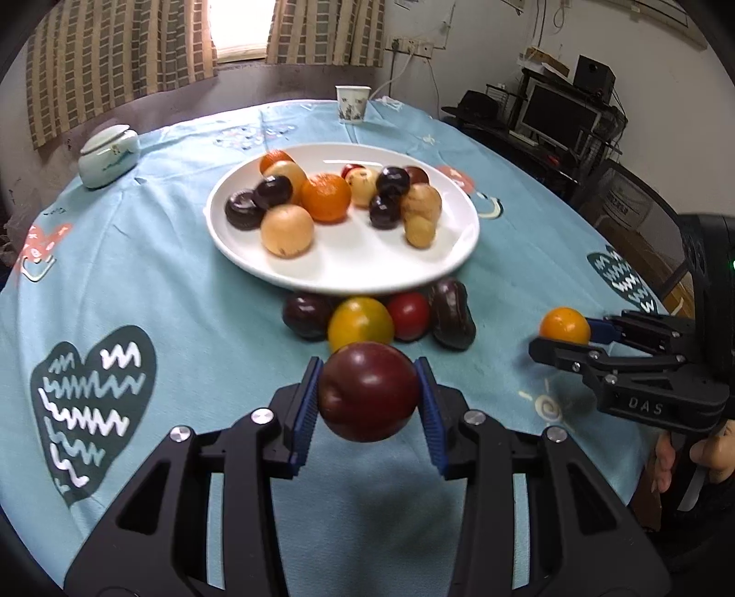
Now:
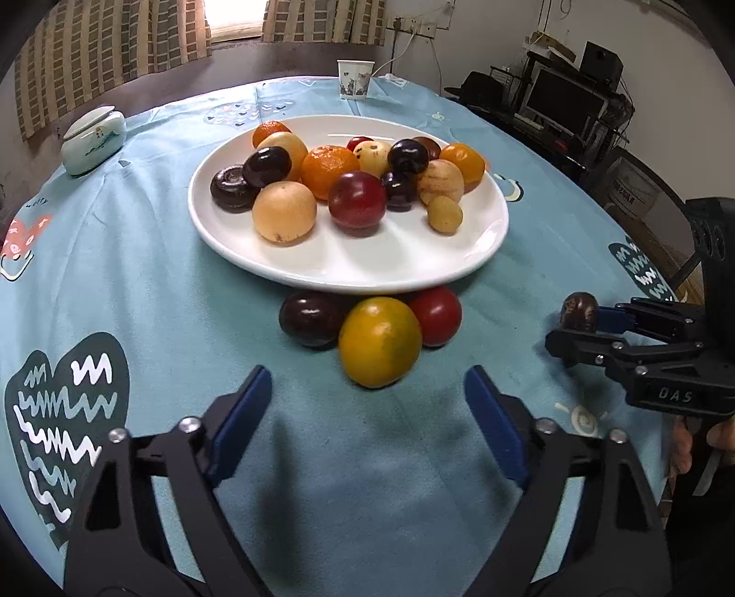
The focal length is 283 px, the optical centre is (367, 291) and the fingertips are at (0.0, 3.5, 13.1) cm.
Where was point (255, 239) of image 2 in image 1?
[263, 252]
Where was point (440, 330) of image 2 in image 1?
[411, 326]
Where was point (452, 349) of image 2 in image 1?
[424, 344]
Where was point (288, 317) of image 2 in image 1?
[289, 313]
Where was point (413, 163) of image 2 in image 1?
[397, 187]
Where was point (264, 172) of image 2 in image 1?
[270, 197]
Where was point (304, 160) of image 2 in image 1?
[304, 187]
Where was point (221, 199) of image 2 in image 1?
[234, 219]
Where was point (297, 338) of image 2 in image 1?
[296, 330]
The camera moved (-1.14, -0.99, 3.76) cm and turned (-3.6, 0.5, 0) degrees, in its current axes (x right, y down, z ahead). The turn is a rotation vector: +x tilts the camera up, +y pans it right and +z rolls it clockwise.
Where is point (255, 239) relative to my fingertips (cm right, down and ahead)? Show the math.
In image 1: (263, 252)
Lens distortion: small
With the camera's turn undone = (263, 252) rotated by (3.6, -0.5, 0) degrees = (259, 234)
Shift in y = 234 - 239 = -5 px, too small to triangulate
Depth by eye: about 17.7 cm
Right of the camera: about -7.5 cm
Down from the camera: about -3.5 cm
Offset = (right, down, depth) - fingertips = (-7.5, -3.5, 17.7) - (0.0, 3.5, 13.1) = (-7.5, -7.0, 4.6) cm
Would closing now pinch that exact spot? no
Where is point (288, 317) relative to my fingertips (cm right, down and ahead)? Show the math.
In image 1: (289, 313)
Lens distortion: small
With the camera's turn undone = (289, 313) rotated by (3.6, -0.5, 0) degrees = (287, 295)
Shift in y = 295 - 317 = -22 px
Pixels from centre = 295 - 291 = 4 px
Depth = (focal length * move down - pixels from centre * move ahead) / shift = (283 * (-0.99) - 4 * 3.76) / (-22) = (-280.17 - 15.04) / (-22) = -295.21 / (-22) = 13.4 cm
Right of the camera = (x - centre x) * depth / focal length = (288 - 367) * 13.4 / 283 = -3.7 cm
Down from the camera = (y - centre y) * depth / focal length = (317 - 291) * 13.4 / 283 = 1.2 cm
Offset = (right, down, depth) - fingertips = (-3.7, 1.2, 13.4) - (0.0, 3.5, 13.1) = (-3.7, -2.3, 0.3) cm
Would closing now pinch that exact spot? no
